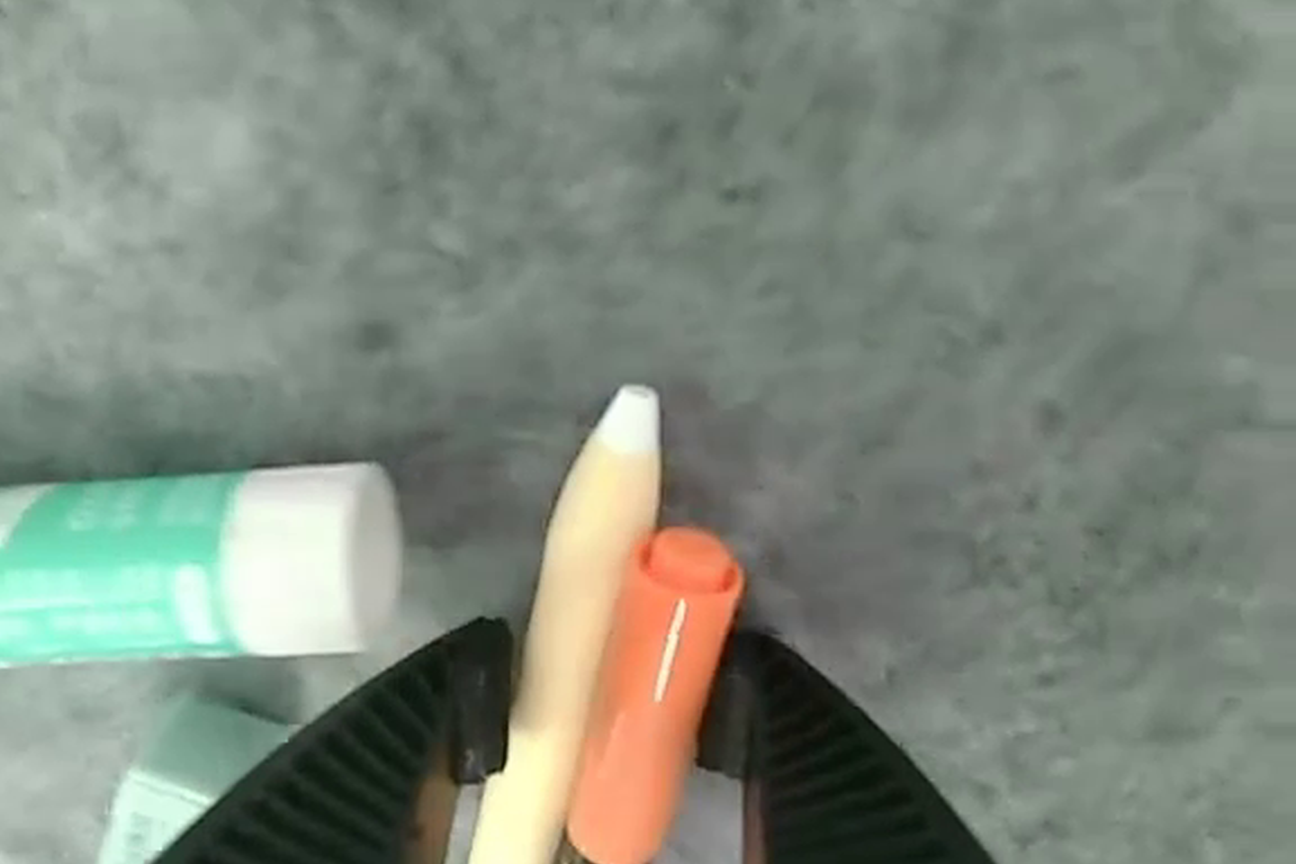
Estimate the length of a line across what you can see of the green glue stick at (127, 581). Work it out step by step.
Actual span: about 2.1 cm
Edge pixels: (123, 479), (131, 659)
Span in pixels = sqrt((131 - 123)^2 + (659 - 479)^2) = 180 px
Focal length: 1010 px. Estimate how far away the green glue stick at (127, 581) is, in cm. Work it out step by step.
Depth = focal length * actual span / span in pixels = 1010 * 2.1 / 180 = 11.8 cm
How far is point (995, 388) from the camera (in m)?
0.118
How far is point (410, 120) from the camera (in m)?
0.108
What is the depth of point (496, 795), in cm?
13.4
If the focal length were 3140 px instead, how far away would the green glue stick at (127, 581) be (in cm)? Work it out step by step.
Depth = focal length * actual span / span in pixels = 3140 * 2.1 / 180 = 36.6 cm
